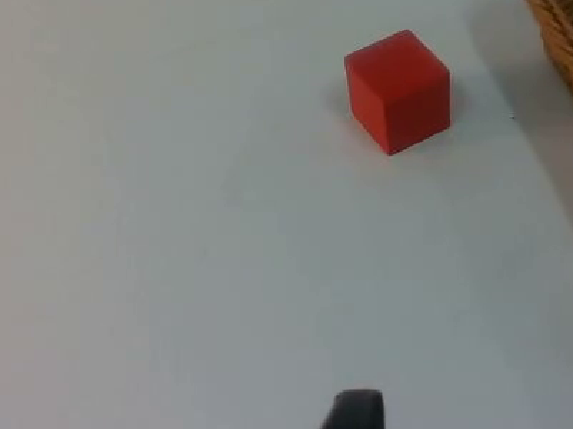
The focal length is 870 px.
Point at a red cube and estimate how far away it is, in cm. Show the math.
Position in the image: (397, 80)
Edge pixels: (377, 41), (422, 139)
Apparent size = sqrt((422 - 377)^2 + (139 - 41)^2) = 108 px
Physical size: about 6.6 cm
Distance = focal length * physical size / apparent size = 870 * 6.6 / 108 = 53.2 cm
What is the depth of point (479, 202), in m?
0.520
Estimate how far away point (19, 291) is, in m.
0.491
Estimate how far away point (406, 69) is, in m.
0.529
